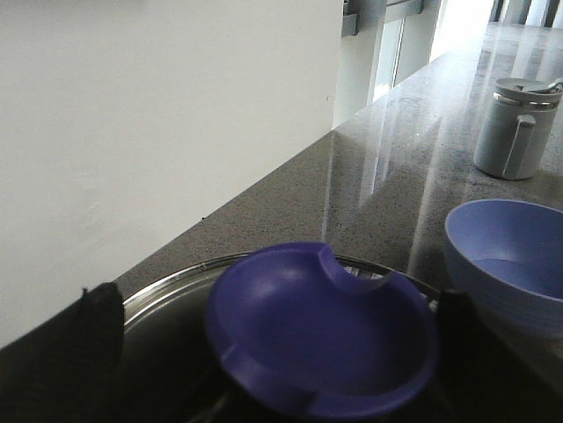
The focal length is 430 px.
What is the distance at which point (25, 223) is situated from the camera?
31.1cm

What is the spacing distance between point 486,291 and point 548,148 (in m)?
0.486

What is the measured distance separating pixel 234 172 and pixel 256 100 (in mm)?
90

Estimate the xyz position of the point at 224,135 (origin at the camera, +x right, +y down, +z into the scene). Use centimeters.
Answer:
(-6.4, -6.5, 48.3)

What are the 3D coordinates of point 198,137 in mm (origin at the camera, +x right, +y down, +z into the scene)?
(-86, -58, 445)

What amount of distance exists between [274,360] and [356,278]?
1.46 inches

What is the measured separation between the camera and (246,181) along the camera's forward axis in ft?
1.832

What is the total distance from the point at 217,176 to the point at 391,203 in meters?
0.222

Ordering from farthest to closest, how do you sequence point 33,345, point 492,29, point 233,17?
1. point 492,29
2. point 233,17
3. point 33,345

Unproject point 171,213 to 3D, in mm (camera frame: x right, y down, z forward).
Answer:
(-114, 21, 448)

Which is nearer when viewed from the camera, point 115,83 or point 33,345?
point 33,345

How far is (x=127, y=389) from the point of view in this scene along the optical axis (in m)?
0.172

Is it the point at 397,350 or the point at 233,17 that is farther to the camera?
the point at 233,17

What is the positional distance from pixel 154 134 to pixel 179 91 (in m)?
0.047

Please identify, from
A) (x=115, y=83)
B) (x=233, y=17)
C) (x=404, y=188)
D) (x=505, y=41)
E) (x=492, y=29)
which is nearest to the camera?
(x=115, y=83)

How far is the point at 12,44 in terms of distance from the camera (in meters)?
0.267

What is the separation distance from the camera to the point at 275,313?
0.132 m

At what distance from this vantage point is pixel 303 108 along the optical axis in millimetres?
629

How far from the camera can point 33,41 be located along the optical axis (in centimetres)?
27.8

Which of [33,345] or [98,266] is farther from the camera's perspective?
[98,266]

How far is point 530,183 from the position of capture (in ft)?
1.988

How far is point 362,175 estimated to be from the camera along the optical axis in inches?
24.16

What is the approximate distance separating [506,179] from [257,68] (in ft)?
1.251
